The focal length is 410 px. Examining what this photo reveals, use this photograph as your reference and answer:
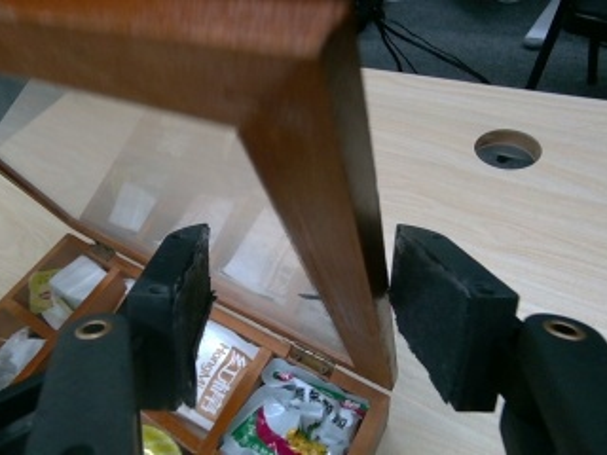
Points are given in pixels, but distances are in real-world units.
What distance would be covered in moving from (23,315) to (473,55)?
63.24 inches

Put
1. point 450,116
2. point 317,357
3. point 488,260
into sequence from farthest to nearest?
point 450,116, point 488,260, point 317,357

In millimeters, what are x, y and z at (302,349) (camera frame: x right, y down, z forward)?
(-1, 65, 220)

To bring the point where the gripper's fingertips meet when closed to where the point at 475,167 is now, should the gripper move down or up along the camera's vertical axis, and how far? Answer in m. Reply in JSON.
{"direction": "up", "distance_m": 0.056}

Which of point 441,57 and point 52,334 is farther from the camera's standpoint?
point 441,57

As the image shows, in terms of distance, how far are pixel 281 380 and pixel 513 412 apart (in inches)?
6.35

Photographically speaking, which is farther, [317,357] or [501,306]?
[317,357]

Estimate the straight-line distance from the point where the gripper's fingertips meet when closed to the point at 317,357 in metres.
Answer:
0.12

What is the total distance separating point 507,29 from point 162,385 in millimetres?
1838

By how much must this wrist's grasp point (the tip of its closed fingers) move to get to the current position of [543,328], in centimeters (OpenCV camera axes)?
(4.0, 1.0, -4.4)

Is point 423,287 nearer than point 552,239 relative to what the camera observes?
Yes

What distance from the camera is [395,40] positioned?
5.386ft

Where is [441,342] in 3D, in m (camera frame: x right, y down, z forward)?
(0.025, 0.021, 0.077)

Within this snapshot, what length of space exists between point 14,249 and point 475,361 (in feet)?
1.42

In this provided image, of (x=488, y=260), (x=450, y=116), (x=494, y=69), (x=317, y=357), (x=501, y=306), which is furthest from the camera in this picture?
(x=494, y=69)

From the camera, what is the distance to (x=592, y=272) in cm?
28.3

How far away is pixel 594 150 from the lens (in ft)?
1.14

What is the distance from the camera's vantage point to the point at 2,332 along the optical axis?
27.2 centimetres

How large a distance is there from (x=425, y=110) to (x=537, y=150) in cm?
10.3

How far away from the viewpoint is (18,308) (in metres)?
0.27

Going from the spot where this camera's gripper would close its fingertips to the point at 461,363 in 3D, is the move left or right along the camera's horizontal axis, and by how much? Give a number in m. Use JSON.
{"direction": "right", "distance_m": 0.029}

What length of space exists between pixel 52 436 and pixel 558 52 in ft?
5.72

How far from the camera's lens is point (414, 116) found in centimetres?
40.4

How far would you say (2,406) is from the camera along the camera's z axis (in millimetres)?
57

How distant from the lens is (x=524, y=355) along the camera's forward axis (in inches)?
2.66

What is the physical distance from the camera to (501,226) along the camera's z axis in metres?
0.31

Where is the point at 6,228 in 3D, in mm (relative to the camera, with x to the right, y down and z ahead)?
(-305, 1, 395)
